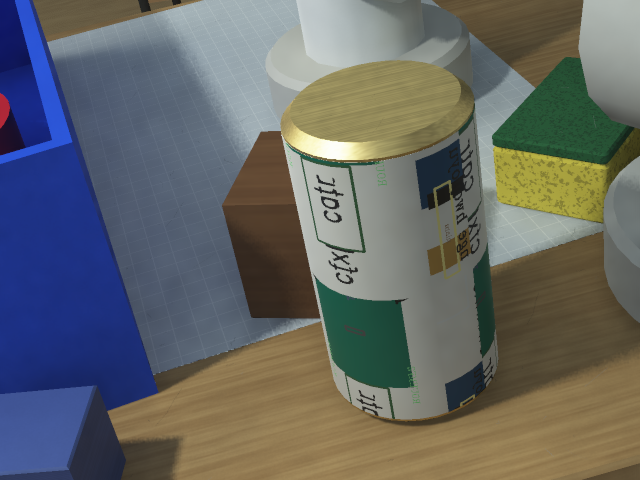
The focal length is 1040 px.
Q1. Say the depth of the sponge near <561, 149>.
A1. 18.2 inches

Q2. Checking: how far is the can near <396, 235> from my camera right now?
A2. 13.4 inches

Q3. How wide is the can near <396, 235>, for grasping purposes?
A3. 2.5 inches

Q4. I need the length of the can near <396, 235>.
A4. 5.2 inches

